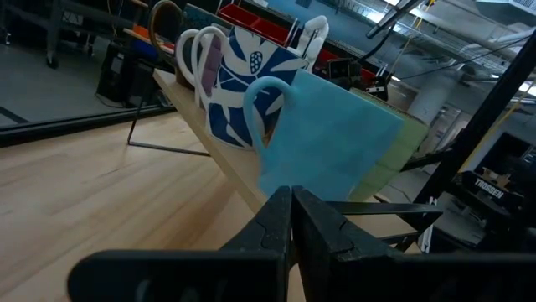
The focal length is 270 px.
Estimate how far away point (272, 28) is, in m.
3.66
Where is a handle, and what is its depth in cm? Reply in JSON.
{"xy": [265, 82], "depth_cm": 18.5}
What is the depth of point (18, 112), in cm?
190.0
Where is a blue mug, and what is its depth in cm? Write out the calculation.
Location: (336, 132)
Edge pixels: (244, 112), (367, 171)
Size in pixels = sqrt((367 - 244)^2 + (171 - 112)^2) = 136 px
Actual size ≈ 9.6 cm
Distance = focal length * actual size / size in pixels = 270 * 9.6 / 136 = 19.1 cm
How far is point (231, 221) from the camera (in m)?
0.42
